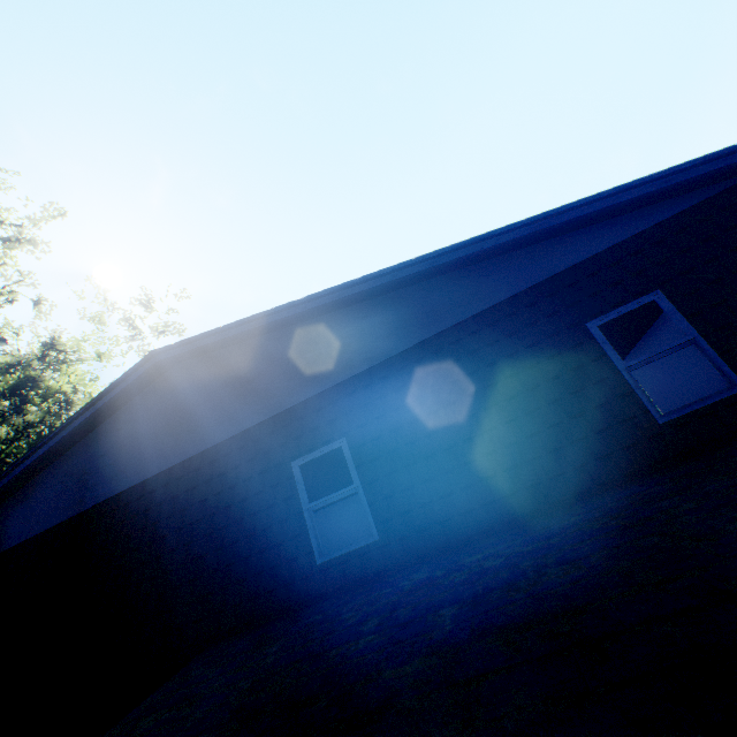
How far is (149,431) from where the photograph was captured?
7.46 metres

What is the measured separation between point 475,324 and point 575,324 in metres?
1.40

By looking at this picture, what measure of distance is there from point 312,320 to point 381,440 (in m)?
2.67

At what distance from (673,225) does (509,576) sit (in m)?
5.41

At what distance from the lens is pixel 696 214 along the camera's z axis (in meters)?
5.28

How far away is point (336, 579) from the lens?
5.32 m

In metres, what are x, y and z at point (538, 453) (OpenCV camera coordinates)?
(2.29, 1.14, 4.98)

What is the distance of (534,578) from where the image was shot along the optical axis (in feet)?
10.5

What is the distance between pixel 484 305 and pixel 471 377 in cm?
121

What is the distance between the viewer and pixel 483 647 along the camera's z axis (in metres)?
2.56

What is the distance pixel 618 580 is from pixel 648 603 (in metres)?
0.38

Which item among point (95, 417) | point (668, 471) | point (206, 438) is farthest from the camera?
point (95, 417)

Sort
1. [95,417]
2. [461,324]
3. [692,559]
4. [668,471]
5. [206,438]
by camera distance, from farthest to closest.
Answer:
[95,417] > [206,438] > [461,324] > [668,471] > [692,559]

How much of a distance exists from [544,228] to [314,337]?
4.12 meters

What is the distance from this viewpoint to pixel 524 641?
2.42 metres

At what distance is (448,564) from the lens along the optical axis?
4.49 metres

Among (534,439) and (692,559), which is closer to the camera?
(692,559)

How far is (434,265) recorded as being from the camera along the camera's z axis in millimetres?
5852

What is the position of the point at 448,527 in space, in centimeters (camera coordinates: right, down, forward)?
(110, 219, 505)

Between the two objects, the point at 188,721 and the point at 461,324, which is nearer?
the point at 188,721

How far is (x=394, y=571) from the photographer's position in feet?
16.8

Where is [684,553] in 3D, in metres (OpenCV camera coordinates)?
(2.24, 1.31, 2.61)

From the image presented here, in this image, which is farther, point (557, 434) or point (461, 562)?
point (557, 434)
